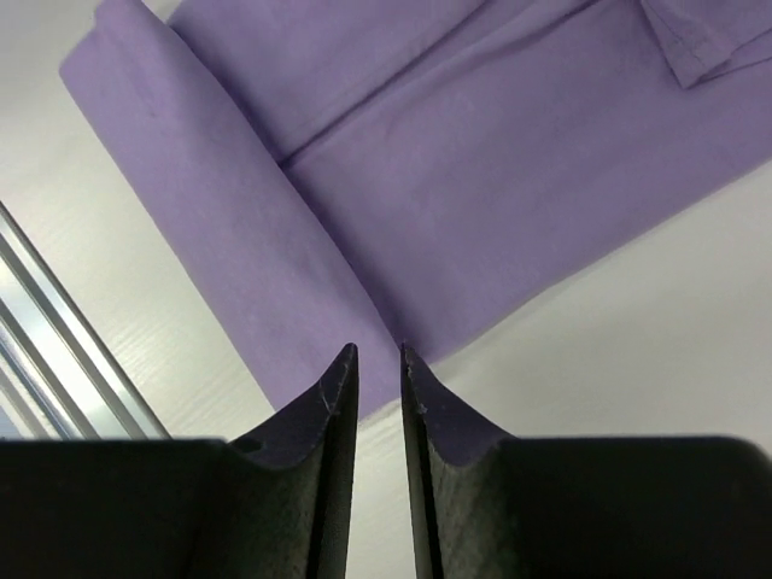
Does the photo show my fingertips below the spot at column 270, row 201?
yes
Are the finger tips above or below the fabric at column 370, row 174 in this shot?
below
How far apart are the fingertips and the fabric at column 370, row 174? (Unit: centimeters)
12.5 centimeters
